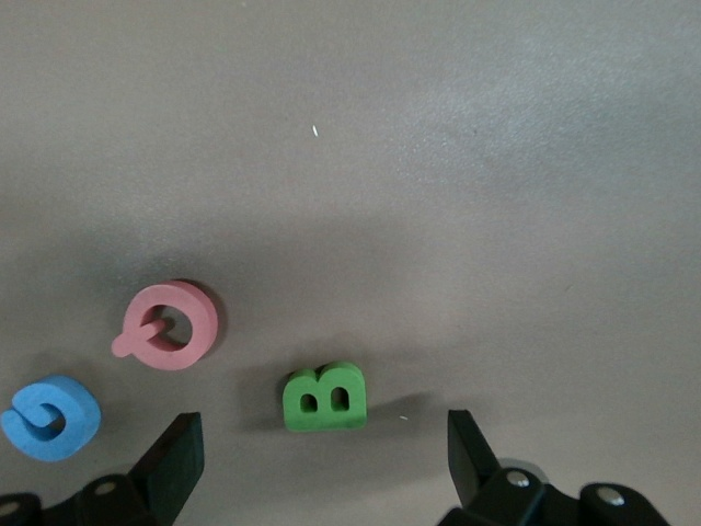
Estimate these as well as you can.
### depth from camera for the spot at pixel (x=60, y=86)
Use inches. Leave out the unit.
5.8

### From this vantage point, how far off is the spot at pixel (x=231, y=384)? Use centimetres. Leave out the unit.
16.4

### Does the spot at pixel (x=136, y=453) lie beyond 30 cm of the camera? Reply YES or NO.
NO

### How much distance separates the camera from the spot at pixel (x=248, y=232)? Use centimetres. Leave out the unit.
15.5

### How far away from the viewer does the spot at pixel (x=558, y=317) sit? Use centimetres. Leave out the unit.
15.9

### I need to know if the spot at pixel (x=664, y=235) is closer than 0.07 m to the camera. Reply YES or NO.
NO

